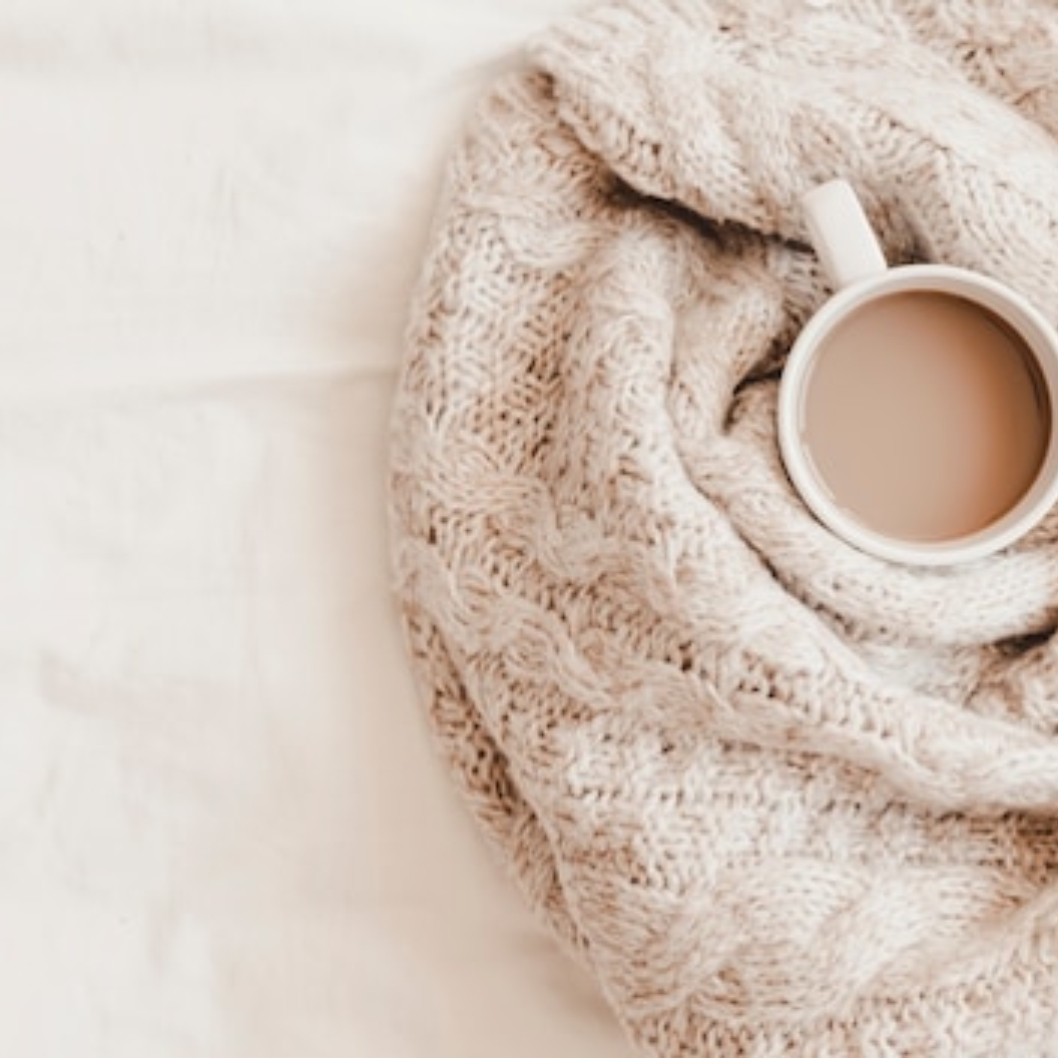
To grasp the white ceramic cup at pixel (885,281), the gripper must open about 8.2 centimeters.
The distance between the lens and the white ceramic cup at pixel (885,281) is 78.5 centimeters.
